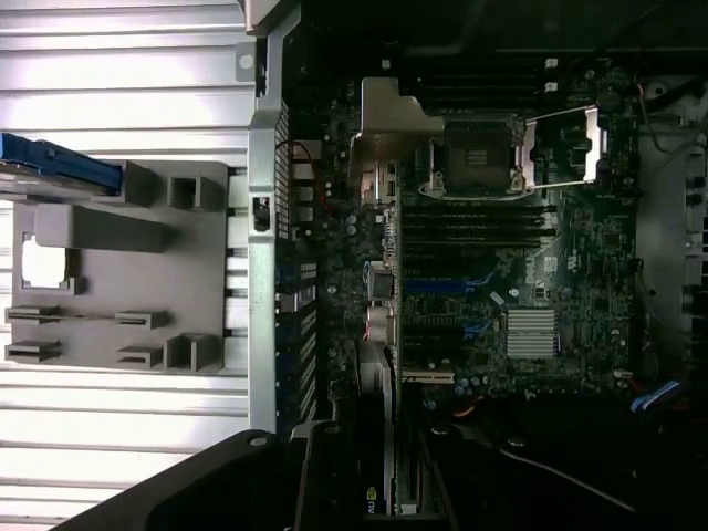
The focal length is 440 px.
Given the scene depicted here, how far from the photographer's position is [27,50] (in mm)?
441

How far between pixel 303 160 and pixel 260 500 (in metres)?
0.315

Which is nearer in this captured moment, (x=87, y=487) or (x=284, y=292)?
(x=284, y=292)

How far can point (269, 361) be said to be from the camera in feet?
0.843

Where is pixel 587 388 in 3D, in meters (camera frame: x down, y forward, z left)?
(0.107, 0.391, -0.213)

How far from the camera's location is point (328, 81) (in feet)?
1.310

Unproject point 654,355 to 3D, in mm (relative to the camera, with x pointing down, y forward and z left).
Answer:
(76, 388, -272)

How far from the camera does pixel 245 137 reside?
42.4cm

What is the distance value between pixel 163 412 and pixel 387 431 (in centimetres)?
38.0

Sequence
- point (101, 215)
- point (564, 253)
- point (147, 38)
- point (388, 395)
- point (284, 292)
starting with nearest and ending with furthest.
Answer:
point (388, 395), point (284, 292), point (101, 215), point (564, 253), point (147, 38)

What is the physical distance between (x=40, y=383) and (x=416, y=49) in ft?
1.647

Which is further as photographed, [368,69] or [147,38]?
[147,38]

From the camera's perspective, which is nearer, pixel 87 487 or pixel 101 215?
pixel 101 215

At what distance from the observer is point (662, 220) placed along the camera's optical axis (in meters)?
0.398

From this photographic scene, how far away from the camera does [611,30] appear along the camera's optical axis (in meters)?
0.346

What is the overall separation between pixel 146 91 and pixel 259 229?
279 millimetres

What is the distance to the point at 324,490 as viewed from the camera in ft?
0.266

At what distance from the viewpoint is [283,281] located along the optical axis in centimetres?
29.4

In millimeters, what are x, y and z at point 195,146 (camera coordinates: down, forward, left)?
(-123, 429, 156)

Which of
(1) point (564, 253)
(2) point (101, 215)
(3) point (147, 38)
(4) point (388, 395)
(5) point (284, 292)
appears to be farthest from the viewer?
(3) point (147, 38)

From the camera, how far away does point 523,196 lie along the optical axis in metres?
0.391

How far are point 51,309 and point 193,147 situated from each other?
21.7 centimetres

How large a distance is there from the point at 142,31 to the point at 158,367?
0.333 meters
